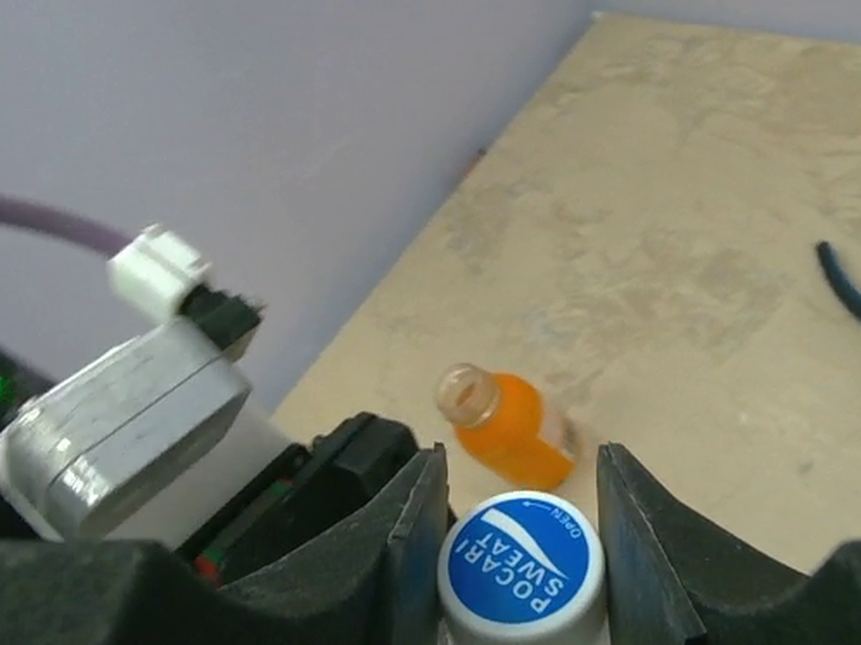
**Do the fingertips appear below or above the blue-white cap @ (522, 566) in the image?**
above

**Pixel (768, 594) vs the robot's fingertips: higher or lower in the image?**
lower

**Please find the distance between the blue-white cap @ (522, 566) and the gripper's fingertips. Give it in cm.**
around 2.6 cm

